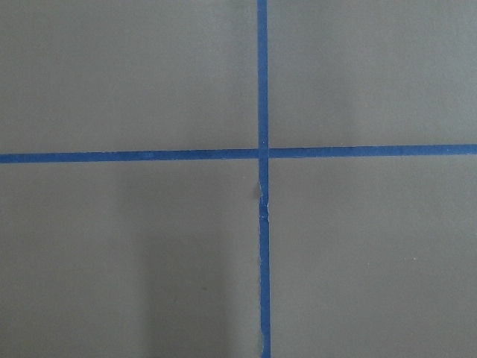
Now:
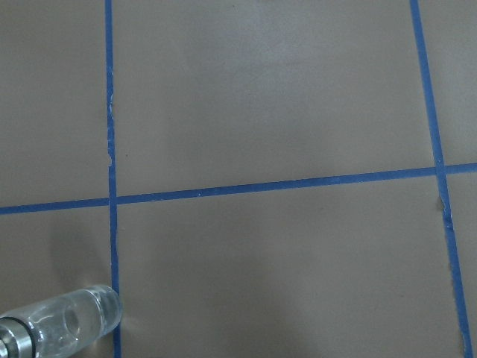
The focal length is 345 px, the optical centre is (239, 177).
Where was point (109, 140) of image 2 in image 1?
out of view
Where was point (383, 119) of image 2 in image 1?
[208, 89]
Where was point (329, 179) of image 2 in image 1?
[142, 154]
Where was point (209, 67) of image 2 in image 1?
[20, 11]
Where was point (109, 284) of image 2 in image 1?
out of view
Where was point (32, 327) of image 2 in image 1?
out of view
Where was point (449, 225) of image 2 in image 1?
[265, 216]
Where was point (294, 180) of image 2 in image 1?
[102, 151]
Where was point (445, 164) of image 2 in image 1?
[269, 147]
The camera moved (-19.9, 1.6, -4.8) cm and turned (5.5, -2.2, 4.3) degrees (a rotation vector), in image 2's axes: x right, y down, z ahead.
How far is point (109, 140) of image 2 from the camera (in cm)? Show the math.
In image 1: out of view, so can't triangulate
Depth: about 45.5 cm
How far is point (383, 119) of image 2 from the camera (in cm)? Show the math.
In image 1: (208, 89)
Lens distortion: small
Corrected for the turn = (208, 89) rotated by (-5.5, 2.2, -4.3) degrees = (217, 126)
Shift in x = 217 - 383 = -166 px
Pixels from centre = 217 - 239 = -22 px
Depth = (focal length * move right - pixels from centre * move ahead) / shift = (345 * (-19.9) - (-22) * (-4.8)) / (-166) = (-6865.5 - 105.6) / (-166) = -6971.1 / (-166) = 42.0 cm
